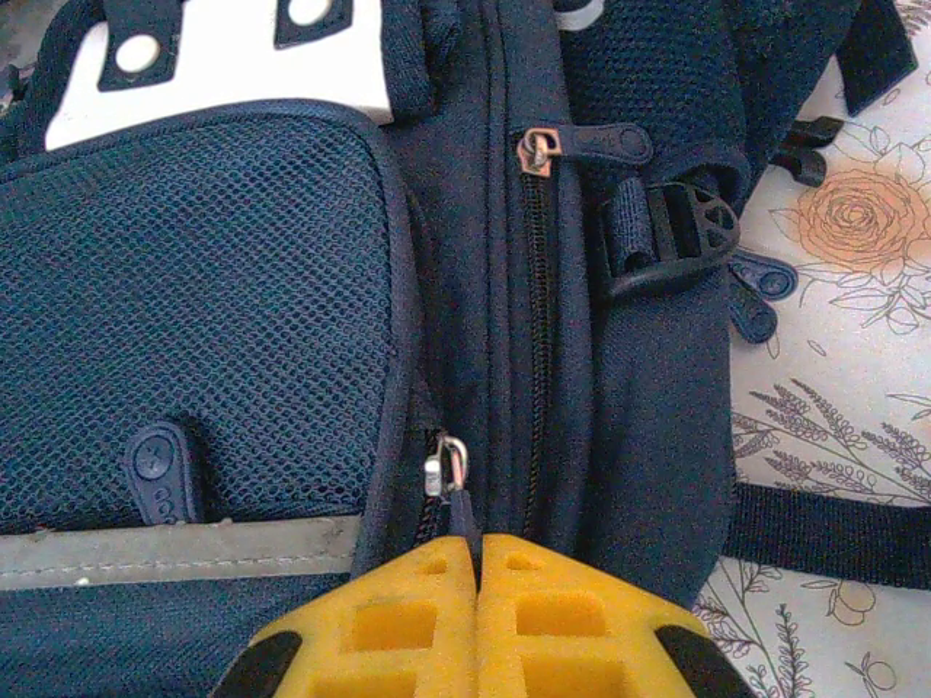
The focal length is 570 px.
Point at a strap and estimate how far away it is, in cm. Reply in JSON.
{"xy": [877, 544], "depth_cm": 16.0}
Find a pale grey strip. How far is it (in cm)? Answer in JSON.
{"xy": [301, 546], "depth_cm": 9.4}
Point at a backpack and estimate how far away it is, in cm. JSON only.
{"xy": [317, 301], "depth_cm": 11.1}
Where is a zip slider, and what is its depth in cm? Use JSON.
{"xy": [621, 144], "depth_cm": 14.8}
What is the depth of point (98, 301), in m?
0.120
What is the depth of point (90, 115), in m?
0.170
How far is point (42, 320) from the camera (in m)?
0.120
